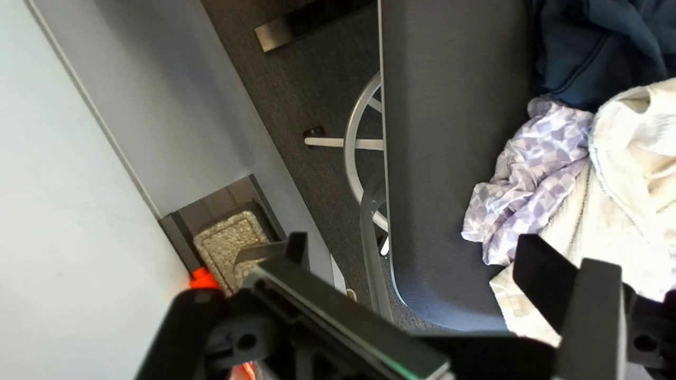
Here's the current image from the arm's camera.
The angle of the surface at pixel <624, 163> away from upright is 87°.
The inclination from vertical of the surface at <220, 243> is 88°.
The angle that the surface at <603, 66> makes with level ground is 12°.
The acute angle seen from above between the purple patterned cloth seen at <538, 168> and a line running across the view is 63°.
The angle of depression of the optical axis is 79°.
